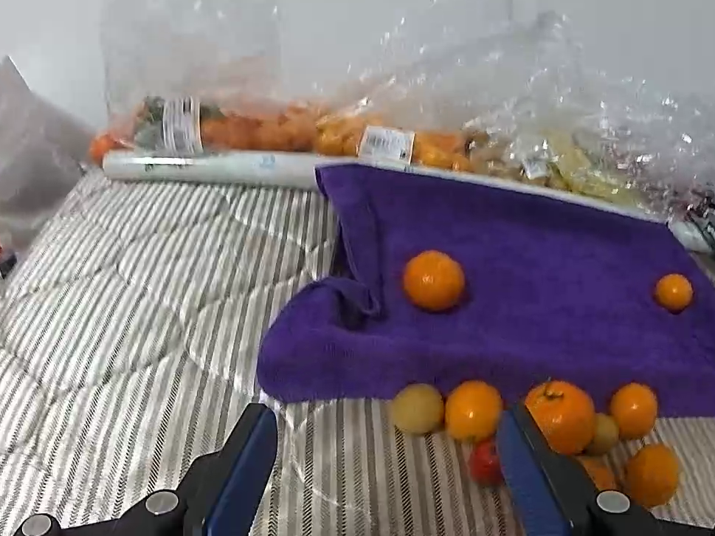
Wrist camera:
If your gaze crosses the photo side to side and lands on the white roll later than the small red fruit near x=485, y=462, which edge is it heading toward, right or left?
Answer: left
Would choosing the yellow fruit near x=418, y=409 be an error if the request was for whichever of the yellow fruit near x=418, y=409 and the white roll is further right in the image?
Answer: no
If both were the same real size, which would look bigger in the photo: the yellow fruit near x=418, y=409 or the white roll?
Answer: the yellow fruit
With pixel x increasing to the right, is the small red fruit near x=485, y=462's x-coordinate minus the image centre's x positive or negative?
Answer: positive
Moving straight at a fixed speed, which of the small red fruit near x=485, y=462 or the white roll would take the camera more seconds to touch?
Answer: the white roll
